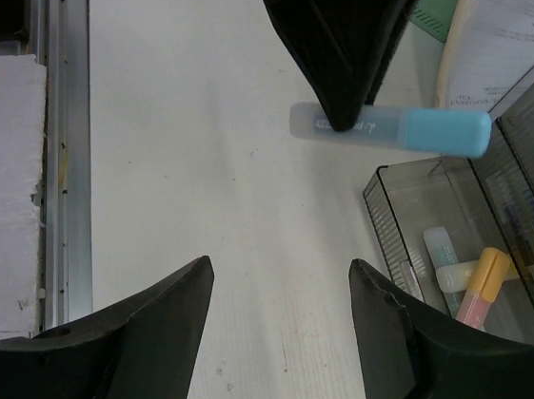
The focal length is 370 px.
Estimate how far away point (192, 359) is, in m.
0.13
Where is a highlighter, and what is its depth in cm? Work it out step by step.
Pixel: (410, 129)
Endpoints: (390, 148), (392, 106)
Size in pixels = √((392 - 390)² + (148 - 106)²) = 42 px
True size ≈ 2.3 cm
Depth = focal length × true size / size in pixels = 370 × 2.3 / 42 = 20.3 cm
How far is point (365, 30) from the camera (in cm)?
17.8
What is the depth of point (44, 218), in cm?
33.8
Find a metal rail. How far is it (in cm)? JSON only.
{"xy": [63, 155], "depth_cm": 36.4}
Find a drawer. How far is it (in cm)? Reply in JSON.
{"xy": [410, 207], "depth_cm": 38.1}
